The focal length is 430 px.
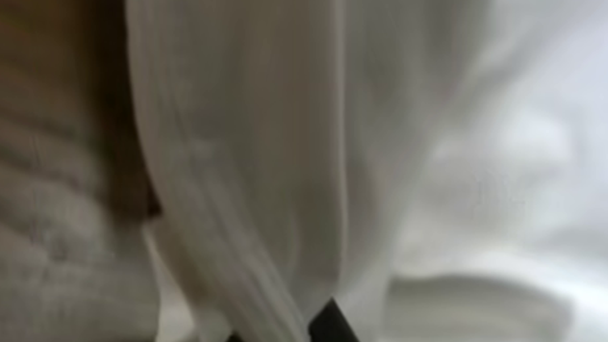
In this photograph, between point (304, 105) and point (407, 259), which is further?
point (407, 259)

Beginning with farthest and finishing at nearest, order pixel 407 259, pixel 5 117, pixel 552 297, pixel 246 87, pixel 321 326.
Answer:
pixel 552 297 → pixel 407 259 → pixel 246 87 → pixel 5 117 → pixel 321 326

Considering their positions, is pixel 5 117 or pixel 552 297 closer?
pixel 5 117

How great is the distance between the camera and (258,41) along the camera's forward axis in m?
0.11

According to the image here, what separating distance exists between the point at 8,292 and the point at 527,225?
0.531 feet

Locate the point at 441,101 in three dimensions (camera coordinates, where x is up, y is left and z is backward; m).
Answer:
(0.021, -0.042, -0.131)

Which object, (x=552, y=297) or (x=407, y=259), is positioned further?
(x=552, y=297)

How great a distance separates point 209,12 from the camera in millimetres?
107

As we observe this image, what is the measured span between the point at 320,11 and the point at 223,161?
0.163 ft

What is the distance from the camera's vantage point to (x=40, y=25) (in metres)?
0.09

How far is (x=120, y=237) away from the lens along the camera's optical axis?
0.368ft

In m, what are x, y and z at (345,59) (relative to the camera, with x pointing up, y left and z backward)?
(0.031, -0.011, -0.119)

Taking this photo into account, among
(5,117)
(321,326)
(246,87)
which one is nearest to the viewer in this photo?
(321,326)

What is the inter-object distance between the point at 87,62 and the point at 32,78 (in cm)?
1.3

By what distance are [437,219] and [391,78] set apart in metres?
0.05

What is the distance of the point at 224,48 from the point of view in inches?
4.40

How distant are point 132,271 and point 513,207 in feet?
0.41

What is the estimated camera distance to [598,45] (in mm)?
136

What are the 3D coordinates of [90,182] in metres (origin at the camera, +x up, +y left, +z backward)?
(-0.003, 0.054, -0.106)

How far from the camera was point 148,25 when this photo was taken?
0.10 m

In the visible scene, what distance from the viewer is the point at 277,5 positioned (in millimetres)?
110

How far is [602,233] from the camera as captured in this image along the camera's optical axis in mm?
164
